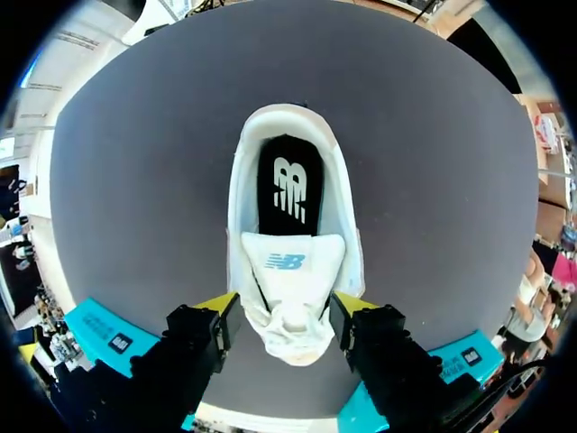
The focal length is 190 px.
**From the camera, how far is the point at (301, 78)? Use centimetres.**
~18.2 cm

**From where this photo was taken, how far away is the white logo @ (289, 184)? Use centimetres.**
~16.6 cm

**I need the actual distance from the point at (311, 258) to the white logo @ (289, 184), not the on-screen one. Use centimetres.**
~7.1 cm

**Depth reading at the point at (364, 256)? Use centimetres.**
~21.9 cm

